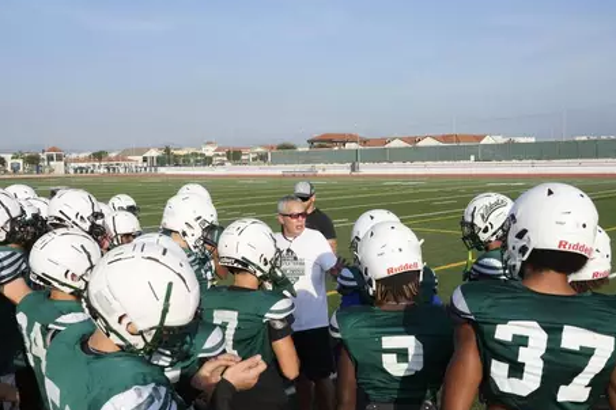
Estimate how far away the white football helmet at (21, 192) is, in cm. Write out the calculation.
Edges: (5, 187), (38, 196)
Physical size: about 36.5 cm
Size in pixels = sqrt((38 - 5)^2 + (196 - 187)^2) = 34 px
Focal length: about 630 px
Distance from the camera = focal length * physical size / size in pixels = 630 * 36.5 / 34 = 676.3 cm
